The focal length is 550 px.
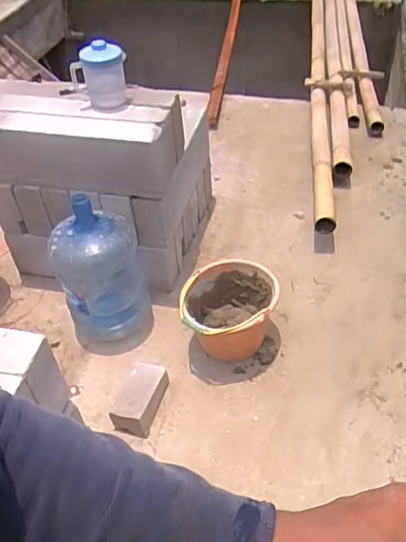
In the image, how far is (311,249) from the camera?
6.936 ft

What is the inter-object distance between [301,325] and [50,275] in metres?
0.949

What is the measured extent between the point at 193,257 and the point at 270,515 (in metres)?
1.819

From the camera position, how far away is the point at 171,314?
6.285 feet

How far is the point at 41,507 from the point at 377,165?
8.013 ft

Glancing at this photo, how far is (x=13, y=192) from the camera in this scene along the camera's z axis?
180.9 centimetres

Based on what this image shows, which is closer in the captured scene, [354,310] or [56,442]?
[56,442]

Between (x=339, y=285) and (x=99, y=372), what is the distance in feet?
2.959

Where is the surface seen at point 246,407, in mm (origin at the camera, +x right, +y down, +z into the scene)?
(132, 416, 1637)

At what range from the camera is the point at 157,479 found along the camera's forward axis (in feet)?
1.118

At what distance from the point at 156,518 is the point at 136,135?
140.7cm

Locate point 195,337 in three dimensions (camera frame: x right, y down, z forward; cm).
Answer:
(-2.4, 22.0, 179.1)

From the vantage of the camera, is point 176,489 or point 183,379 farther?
point 183,379

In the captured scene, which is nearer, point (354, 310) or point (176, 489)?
point (176, 489)

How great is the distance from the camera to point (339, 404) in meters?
1.616

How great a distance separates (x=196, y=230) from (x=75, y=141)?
0.707 metres

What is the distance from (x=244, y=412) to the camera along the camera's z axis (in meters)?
1.624

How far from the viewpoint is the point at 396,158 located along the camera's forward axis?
2535mm

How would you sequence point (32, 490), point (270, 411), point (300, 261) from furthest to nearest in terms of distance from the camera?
point (300, 261), point (270, 411), point (32, 490)

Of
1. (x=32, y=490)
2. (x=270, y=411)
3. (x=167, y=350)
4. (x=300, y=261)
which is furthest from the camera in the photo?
(x=300, y=261)

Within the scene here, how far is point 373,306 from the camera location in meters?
1.887

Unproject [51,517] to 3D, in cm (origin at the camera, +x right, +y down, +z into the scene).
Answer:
(-9.2, 14.9, 32.7)

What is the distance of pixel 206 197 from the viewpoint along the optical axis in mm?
2330
